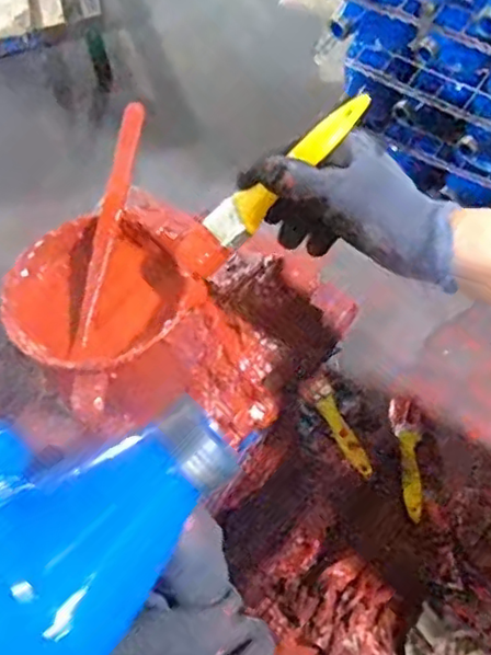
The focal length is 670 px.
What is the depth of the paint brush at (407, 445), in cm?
81.7
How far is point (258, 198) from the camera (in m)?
0.45
